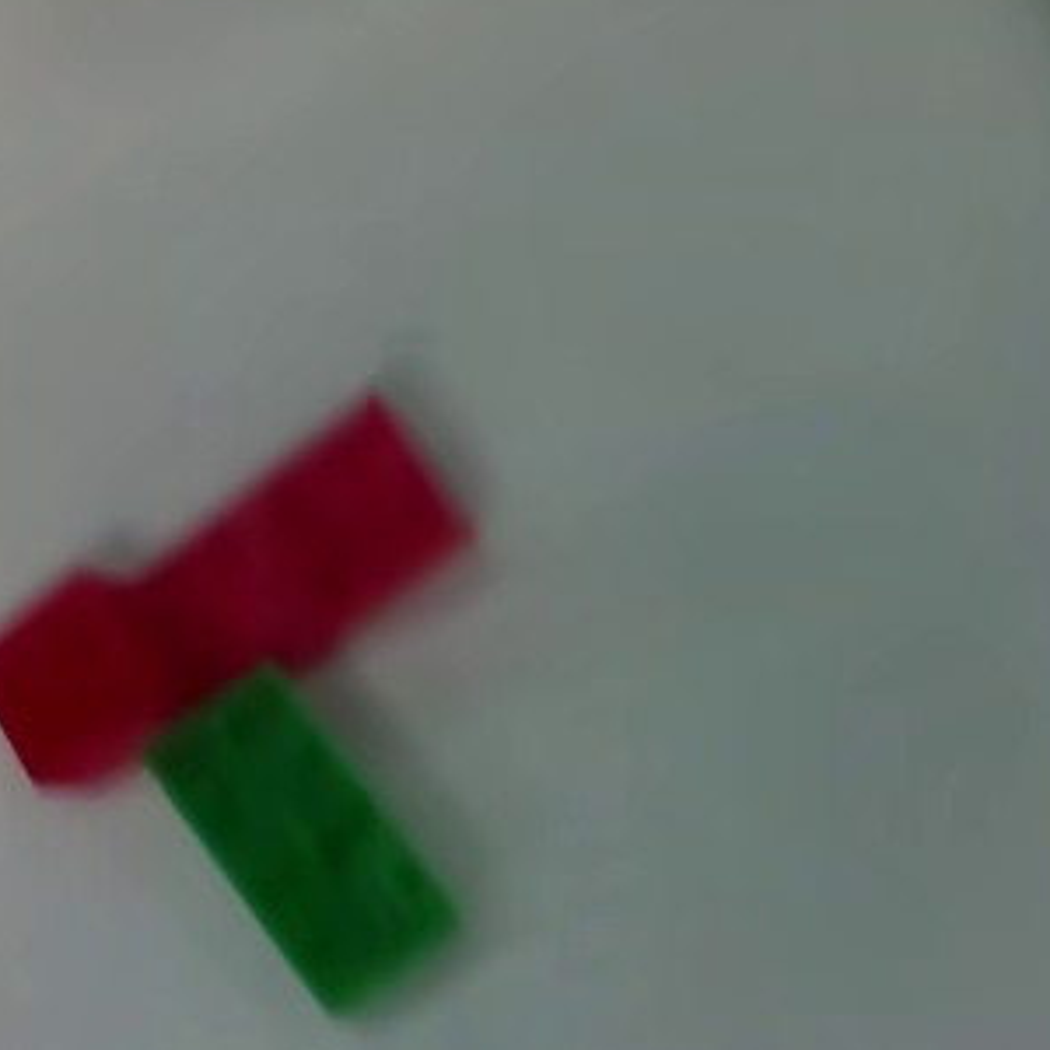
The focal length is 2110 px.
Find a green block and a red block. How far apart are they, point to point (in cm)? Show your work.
Green block: at (253, 771), depth ≈ 20.8 cm
Red block: at (75, 680), depth ≈ 20.8 cm
Difference across the image ≈ 2.0 cm
Depth difference = 20.8 − 20.8 = 0.0 cm
Total distance = √(difference across the image² + depth difference²) = √(2.0² + 0.0²) = 2.0 cm
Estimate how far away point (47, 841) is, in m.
0.216
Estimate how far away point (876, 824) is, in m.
0.218
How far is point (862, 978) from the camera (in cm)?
21.5
